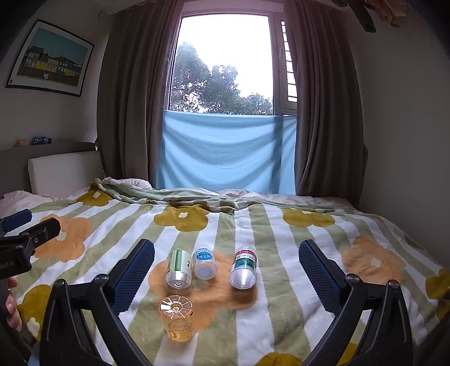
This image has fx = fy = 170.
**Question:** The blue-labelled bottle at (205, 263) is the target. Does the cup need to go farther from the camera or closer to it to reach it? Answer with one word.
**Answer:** farther

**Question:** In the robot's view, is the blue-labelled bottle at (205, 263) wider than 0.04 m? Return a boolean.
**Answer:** True

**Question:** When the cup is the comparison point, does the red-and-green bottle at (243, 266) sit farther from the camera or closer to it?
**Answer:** farther

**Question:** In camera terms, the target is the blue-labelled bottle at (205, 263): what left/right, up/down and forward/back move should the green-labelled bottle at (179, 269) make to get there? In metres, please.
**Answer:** right by 0.055, up by 0.001, forward by 0.038

